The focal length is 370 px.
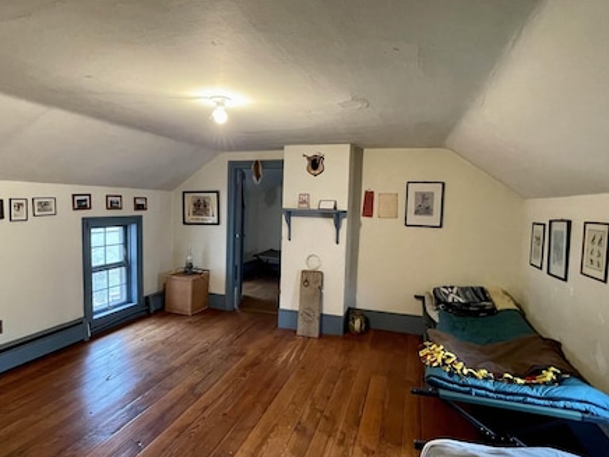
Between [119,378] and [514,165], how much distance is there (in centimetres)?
378

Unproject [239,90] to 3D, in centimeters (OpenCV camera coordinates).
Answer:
(-39, -84, 223)

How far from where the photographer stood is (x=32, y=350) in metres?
3.49

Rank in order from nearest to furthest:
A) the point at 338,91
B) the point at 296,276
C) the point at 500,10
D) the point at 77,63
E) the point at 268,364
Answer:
the point at 500,10 → the point at 77,63 → the point at 338,91 → the point at 268,364 → the point at 296,276

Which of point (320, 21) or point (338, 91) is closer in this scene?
point (320, 21)

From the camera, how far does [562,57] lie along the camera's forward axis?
4.43 feet

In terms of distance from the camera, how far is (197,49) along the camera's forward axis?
5.36 ft

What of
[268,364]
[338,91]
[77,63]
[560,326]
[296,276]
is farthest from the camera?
[296,276]

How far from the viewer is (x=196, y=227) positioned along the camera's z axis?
5324 millimetres

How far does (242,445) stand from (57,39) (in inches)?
95.6

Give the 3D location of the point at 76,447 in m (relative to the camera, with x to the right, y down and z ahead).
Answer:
(-1.42, 1.36, 2.30)

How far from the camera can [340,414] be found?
2.77 m

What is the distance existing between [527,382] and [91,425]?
2839 mm

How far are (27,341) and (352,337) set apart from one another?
10.8 feet

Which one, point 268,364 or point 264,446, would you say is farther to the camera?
point 268,364

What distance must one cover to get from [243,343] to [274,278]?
326 cm

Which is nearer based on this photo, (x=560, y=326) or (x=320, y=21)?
(x=320, y=21)

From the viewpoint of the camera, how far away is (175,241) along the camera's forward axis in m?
5.46

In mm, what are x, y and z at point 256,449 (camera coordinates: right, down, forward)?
(-305, 1394, 2351)

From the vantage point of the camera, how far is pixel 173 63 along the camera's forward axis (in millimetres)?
1803

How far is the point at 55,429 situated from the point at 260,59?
269 cm

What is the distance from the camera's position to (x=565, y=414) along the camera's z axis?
2.06 meters

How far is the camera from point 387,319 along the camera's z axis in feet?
15.0
